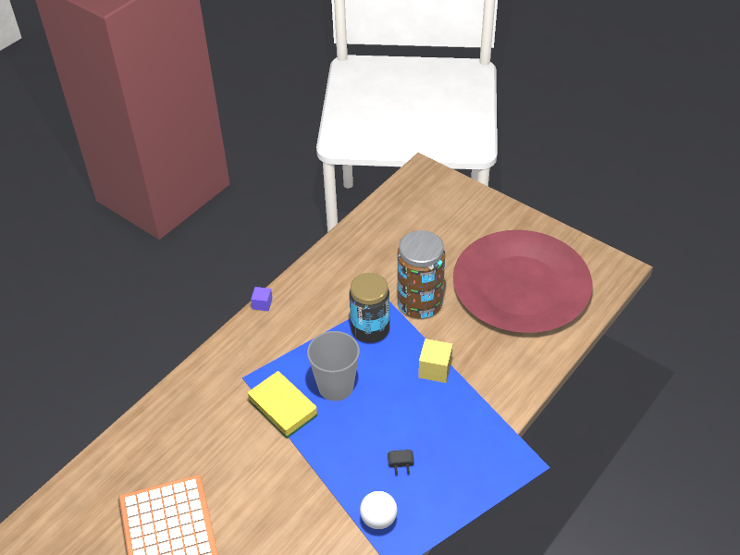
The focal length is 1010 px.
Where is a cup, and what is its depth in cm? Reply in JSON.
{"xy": [334, 358], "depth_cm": 172.4}
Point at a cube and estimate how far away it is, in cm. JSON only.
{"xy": [435, 361], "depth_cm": 170.4}
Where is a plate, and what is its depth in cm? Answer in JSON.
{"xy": [523, 281], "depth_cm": 188.2}
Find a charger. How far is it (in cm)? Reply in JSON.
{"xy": [400, 459], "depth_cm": 161.3}
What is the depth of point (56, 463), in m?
2.41
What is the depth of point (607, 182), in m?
3.04
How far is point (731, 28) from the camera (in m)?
3.56
